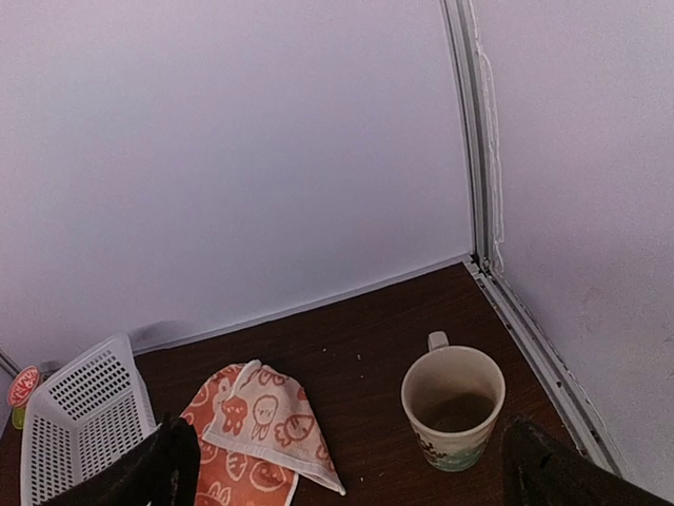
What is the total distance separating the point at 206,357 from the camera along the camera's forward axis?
22.93 inches

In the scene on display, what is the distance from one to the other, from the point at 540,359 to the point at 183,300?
23.25 inches

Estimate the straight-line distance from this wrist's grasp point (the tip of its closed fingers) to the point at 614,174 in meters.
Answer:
0.329

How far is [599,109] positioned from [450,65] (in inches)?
10.24

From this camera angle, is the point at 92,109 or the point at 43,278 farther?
the point at 43,278

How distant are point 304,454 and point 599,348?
0.374m

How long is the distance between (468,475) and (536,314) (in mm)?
286

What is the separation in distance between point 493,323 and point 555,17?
1.341ft

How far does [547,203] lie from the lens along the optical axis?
0.402m

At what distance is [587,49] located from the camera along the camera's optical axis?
23.2 cm

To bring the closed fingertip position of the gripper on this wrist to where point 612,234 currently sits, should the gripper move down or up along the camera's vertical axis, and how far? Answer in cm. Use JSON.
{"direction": "up", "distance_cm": 7.1}

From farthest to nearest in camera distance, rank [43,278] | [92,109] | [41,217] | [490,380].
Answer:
[43,278]
[41,217]
[92,109]
[490,380]

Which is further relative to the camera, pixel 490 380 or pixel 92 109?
pixel 92 109

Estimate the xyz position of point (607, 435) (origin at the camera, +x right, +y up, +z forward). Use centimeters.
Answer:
(31.3, -21.8, 30.1)

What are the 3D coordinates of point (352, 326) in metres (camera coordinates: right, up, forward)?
(0.016, -0.120, 0.563)

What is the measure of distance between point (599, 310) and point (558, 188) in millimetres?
152

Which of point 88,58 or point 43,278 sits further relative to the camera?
point 43,278

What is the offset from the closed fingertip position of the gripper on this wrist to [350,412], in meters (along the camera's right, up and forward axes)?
(0.009, -0.159, 0.348)

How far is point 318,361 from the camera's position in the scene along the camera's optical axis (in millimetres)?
524

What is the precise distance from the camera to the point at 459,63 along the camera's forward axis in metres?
0.446

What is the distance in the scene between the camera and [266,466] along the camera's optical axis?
0.388 metres

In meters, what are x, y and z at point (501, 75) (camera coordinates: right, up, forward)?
(0.210, 0.230, 0.399)

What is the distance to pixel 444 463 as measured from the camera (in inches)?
12.29

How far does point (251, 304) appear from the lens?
0.626m

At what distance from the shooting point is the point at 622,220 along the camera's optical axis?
0.872ft

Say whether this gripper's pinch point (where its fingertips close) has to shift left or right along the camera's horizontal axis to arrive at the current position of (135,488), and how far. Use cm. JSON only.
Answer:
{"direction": "left", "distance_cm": 4.9}

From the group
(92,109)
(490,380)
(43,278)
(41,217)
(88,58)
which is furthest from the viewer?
(43,278)
